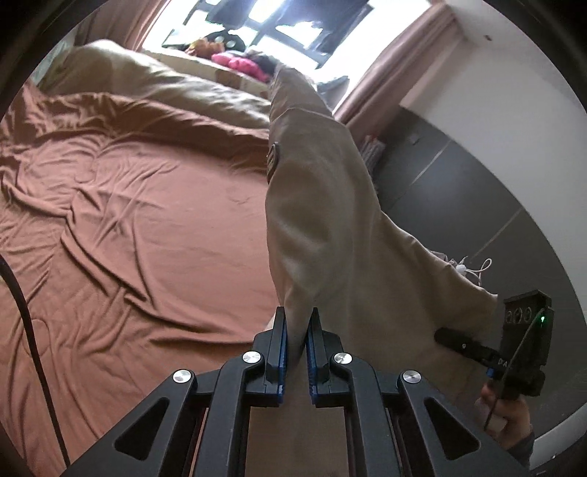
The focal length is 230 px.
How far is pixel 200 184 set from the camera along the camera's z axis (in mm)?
492

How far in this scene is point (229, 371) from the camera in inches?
2.61

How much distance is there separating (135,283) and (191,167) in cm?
37.0

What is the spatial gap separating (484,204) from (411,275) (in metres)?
1.415

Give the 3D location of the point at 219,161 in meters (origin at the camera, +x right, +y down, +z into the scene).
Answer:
(-0.225, -0.273, 0.603)

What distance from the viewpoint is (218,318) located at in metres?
0.305

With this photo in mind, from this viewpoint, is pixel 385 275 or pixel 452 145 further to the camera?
pixel 452 145

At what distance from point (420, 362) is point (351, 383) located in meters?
0.154

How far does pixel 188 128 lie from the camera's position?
0.547m

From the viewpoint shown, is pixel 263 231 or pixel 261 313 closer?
pixel 261 313

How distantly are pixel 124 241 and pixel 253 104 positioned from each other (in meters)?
0.846

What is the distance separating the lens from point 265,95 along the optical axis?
4.070 feet

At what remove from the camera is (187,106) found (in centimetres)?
64.7

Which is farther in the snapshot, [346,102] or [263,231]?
[346,102]

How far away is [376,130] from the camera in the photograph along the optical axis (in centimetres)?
155.5

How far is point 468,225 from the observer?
1.113 meters

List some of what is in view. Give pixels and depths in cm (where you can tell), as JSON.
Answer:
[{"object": "cable", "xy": [485, 266]}, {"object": "wrinkled rust-brown sheet", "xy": [139, 220], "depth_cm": 32.9}, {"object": "beige duvet", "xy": [154, 84], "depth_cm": 57.9}, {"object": "large beige garment", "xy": [316, 206]}]

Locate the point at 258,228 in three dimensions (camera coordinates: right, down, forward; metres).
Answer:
(-0.082, -0.058, 0.500)
